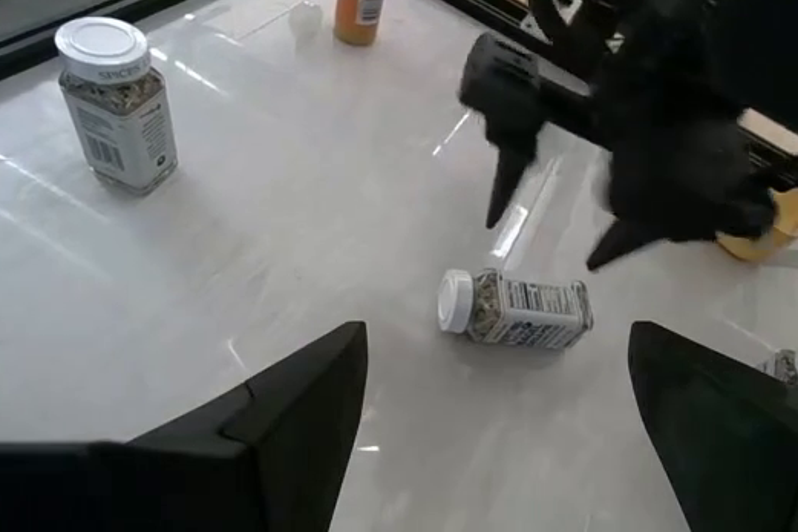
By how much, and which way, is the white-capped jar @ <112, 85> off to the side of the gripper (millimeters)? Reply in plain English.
Looks like 211 mm to the left.

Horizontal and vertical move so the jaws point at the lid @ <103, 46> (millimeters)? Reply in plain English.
212 mm to the left and 74 mm up to line up with the lid @ <103, 46>.

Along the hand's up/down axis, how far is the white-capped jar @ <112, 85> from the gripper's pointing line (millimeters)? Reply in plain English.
54 mm up relative to the gripper axis.

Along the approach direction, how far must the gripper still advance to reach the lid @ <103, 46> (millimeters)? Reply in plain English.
It's 205 mm.

